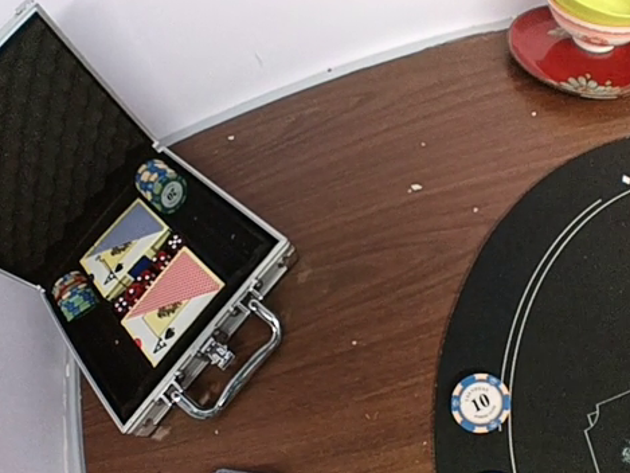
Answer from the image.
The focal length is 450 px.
Question: Give the range difference of the spot at pixel column 83, row 178 relative to the spot at pixel column 6, row 101. (in centimeters) Reply in plain English.
Answer: Around 10.9 centimetres, I think.

Question: Give me the depth of the spot at pixel column 519, row 45. (in centimeters) Reply in plain English.
Answer: That's 40.6 centimetres.

Question: How far back from the lens is the spot at pixel column 65, row 101? (in centimeters) Reply in plain English.
Answer: Its depth is about 35.8 centimetres.

Question: How far is the spot at pixel column 567, row 40 from where the picture was taken? (in centimeters) Reply in plain English.
Answer: The spot at pixel column 567, row 40 sits about 40.7 centimetres away.

Question: I'd like the distance from the camera to the spot at pixel column 222, row 268. (in centimeters) Reply in plain English.
Answer: That's 37.1 centimetres.

Question: Would the spot at pixel column 402, row 136 be more than 86 centimetres from the camera in this shot? Reply YES or NO.
Answer: NO

